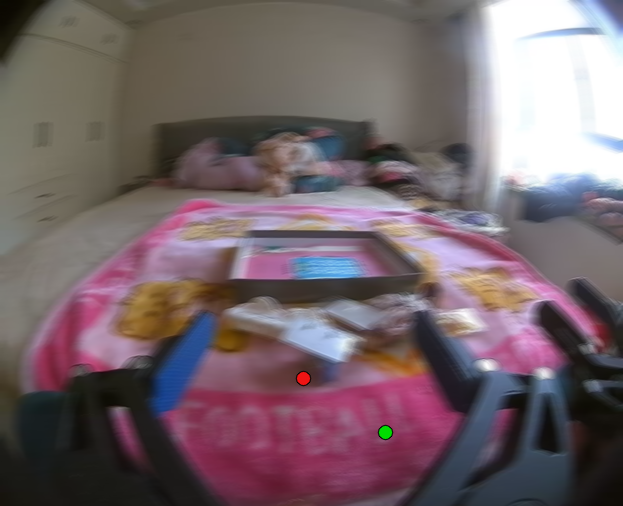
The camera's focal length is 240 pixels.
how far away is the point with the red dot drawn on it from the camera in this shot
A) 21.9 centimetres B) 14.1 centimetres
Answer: A
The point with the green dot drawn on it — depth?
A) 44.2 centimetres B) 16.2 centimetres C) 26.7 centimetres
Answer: B
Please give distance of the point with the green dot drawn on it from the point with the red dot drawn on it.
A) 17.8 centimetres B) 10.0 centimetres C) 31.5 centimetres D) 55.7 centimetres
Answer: B
